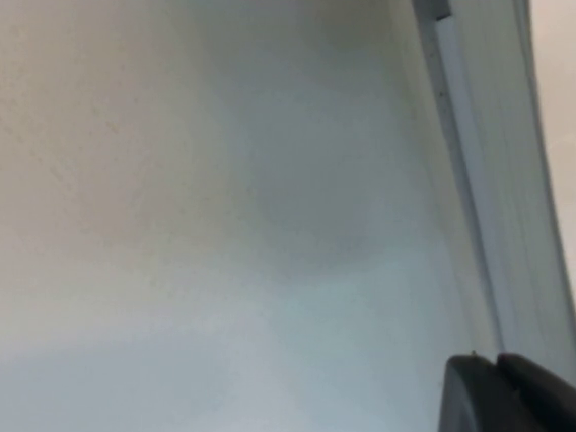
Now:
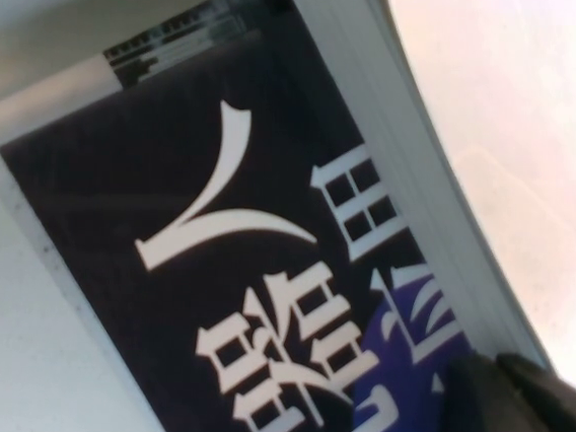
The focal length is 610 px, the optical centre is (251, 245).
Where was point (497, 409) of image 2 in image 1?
on the gripper
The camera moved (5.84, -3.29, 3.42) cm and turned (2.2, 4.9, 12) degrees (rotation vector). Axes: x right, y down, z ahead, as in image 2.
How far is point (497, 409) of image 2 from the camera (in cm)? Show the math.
In image 1: it moves with the camera, so can't triangulate
Estimated depth ~ 9.0 cm
